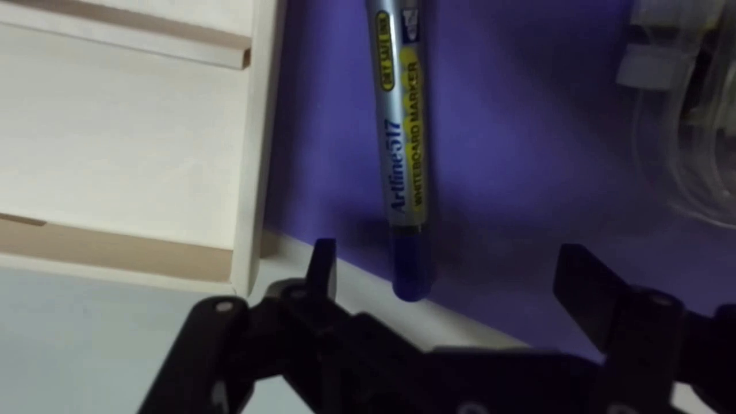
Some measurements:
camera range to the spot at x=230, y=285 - 16 centimetres
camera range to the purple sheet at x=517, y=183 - 18 centimetres
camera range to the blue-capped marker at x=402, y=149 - 15 centimetres
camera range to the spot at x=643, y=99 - 16 centimetres
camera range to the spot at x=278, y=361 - 12 centimetres
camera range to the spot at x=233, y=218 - 18 centimetres
